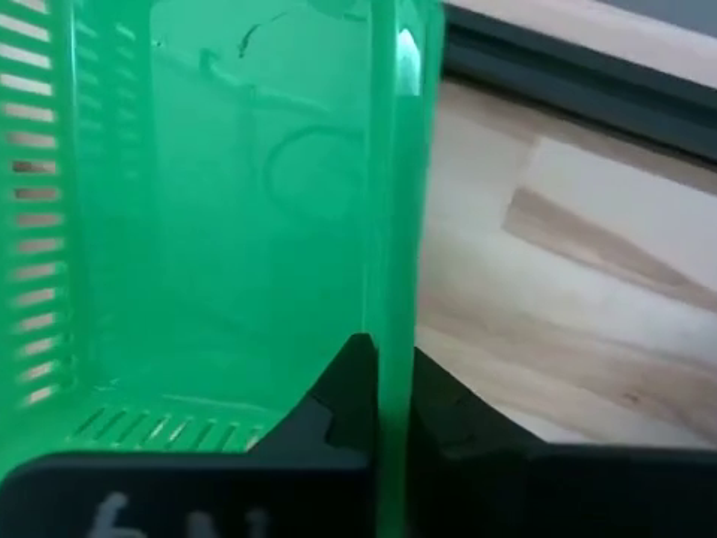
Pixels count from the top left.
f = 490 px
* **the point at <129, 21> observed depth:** 17.8 cm
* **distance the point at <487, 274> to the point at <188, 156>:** 13.1 cm
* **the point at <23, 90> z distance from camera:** 16.4 cm
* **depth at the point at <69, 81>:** 18.1 cm
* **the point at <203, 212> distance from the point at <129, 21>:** 7.8 cm
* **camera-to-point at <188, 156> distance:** 18.4 cm
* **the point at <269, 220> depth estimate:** 18.5 cm
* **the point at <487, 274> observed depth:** 20.9 cm
